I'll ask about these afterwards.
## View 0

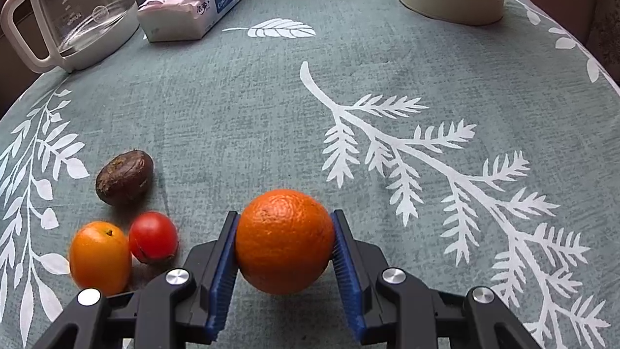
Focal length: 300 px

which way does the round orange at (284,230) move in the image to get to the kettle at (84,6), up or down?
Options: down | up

up

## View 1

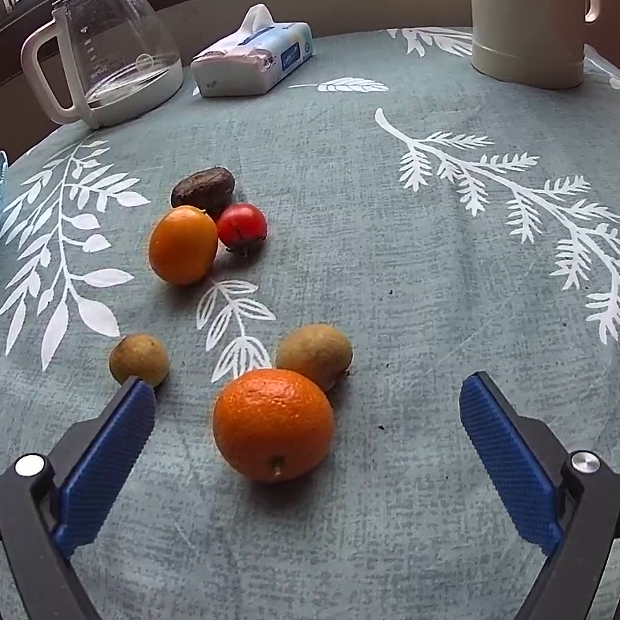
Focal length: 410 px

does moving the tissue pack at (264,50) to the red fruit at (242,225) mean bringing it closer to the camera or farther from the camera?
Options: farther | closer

closer

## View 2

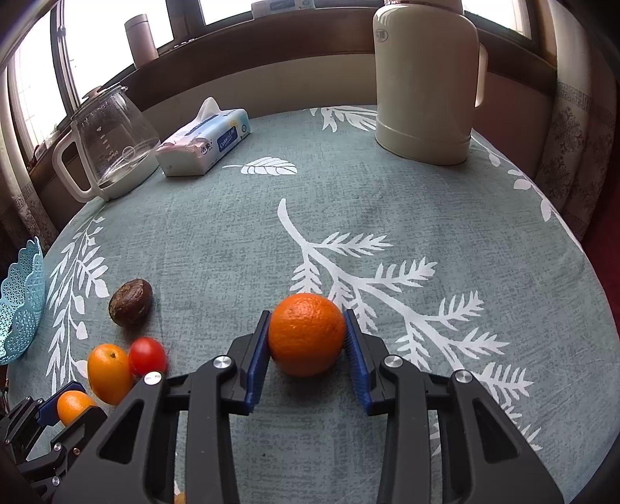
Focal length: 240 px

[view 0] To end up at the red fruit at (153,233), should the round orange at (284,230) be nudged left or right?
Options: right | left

left

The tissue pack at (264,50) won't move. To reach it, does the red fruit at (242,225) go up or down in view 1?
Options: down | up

up

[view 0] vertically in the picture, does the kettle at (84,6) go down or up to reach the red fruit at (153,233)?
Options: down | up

down

